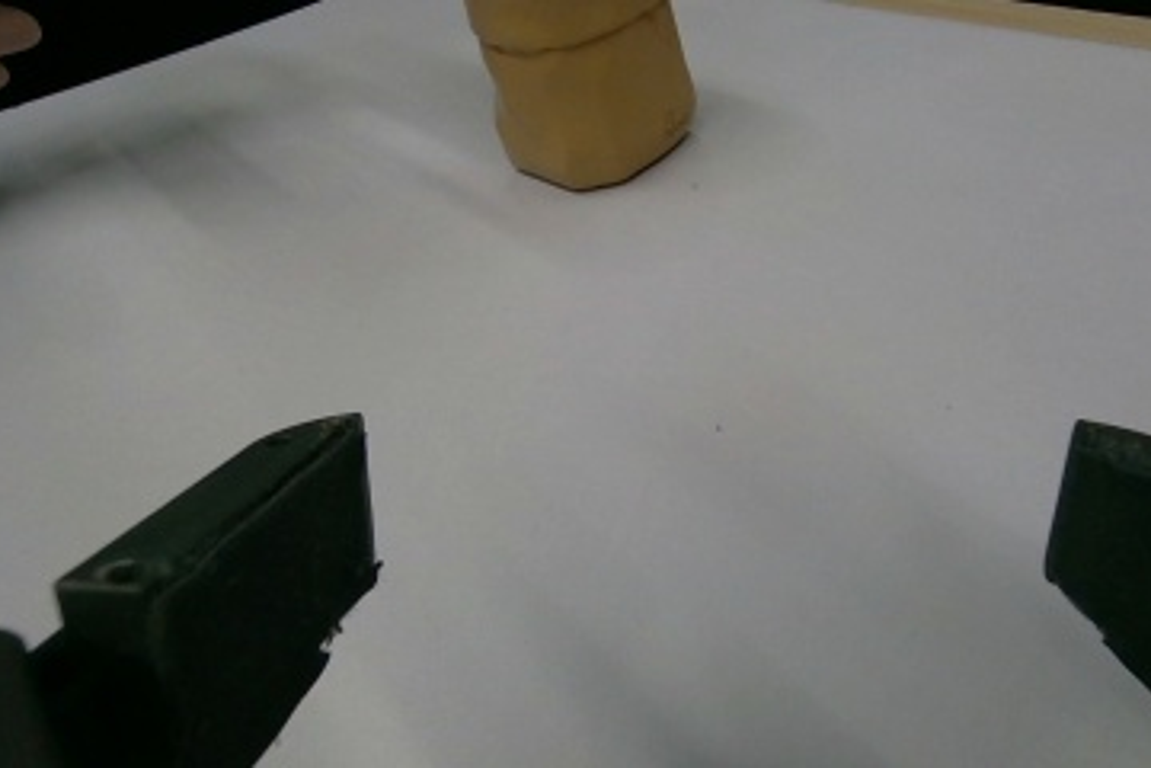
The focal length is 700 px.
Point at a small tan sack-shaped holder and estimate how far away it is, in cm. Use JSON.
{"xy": [586, 88], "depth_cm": 25.3}
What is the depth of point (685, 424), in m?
0.193
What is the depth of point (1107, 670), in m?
0.134
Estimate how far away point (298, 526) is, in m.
0.073
